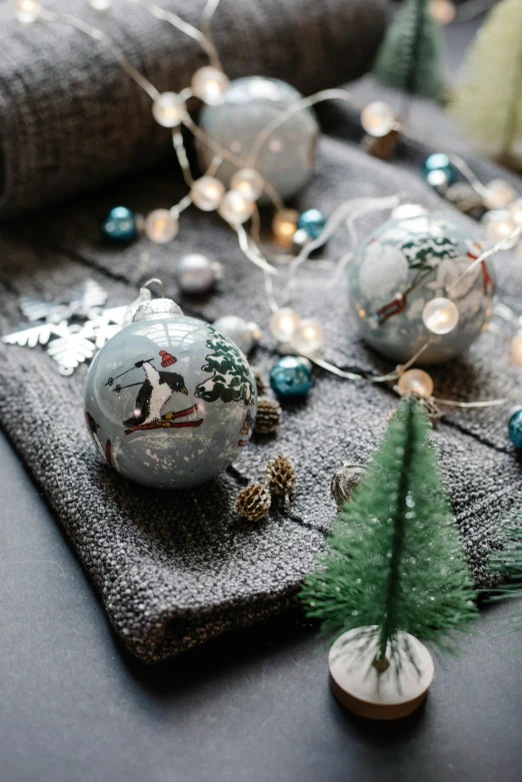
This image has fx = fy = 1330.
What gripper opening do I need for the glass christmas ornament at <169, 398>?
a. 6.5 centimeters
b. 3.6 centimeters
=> a.
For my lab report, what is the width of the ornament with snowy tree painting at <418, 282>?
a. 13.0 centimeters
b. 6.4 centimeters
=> b.
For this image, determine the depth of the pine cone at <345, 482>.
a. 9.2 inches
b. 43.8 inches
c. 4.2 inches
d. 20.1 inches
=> d.
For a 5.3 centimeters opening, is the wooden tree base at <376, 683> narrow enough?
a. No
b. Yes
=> b.
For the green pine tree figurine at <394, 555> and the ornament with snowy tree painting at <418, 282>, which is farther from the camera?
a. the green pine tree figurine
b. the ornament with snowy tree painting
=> b.
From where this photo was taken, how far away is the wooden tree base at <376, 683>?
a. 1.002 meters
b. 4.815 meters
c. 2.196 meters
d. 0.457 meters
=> d.
